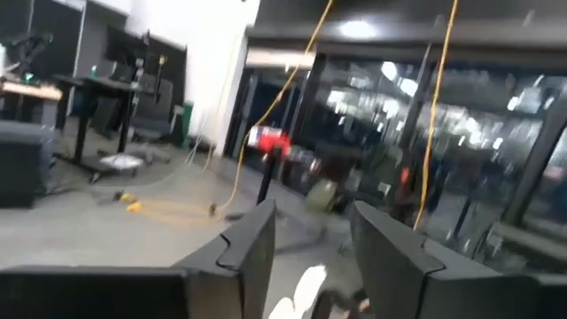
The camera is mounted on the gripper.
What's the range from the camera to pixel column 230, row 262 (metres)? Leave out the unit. 0.06
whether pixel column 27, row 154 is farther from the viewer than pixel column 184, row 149 no
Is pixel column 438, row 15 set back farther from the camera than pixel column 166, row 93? no
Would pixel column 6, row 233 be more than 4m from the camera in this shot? no
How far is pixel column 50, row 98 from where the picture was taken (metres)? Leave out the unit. 2.08
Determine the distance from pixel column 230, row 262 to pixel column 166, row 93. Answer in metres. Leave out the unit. 3.84
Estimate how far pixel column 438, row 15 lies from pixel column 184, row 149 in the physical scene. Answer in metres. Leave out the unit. 4.11
